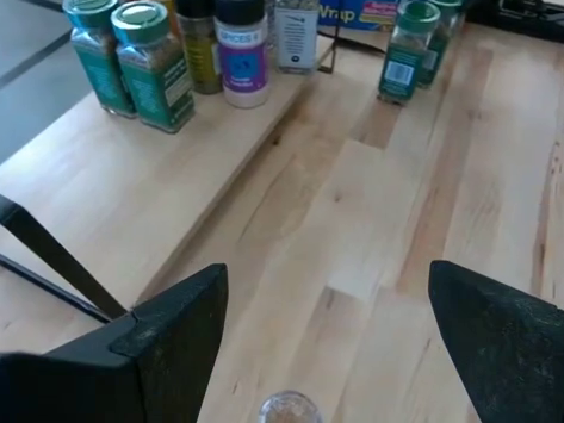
Is the claw left of the green lid at column 138, row 17? Return a boolean.
Answer: False
For the gripper to distance itself from the green-labelled jar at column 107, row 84, does it need to move left or right?
Answer: Right
Hey, if someone wanted to slide the black lid at column 247, row 12 so it lines up with the gripper, would they push it right or left in the photo?
Answer: Right
For moving the green-labelled jar to the black lid at column 247, row 12, state the direction in the image: up or down.
Answer: Up
Picture-wise, does getting the green lid at column 138, row 17 to the green-labelled jar require moving it down or up?
Answer: Down
Will moving the gripper forward by 0.4 metres overshoot the green-labelled jar at the fingertips? Return a boolean.
Answer: True
